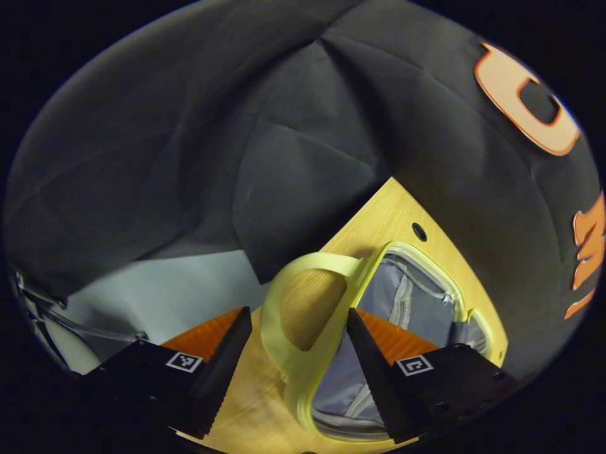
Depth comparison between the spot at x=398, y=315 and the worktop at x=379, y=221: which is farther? worktop
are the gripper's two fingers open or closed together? open, spread apart
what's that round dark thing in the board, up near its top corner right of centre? it looks like a round hole in the wooden surface.
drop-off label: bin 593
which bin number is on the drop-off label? the label says bin 593.
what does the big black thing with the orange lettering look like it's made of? it looks like it's made of fabric.
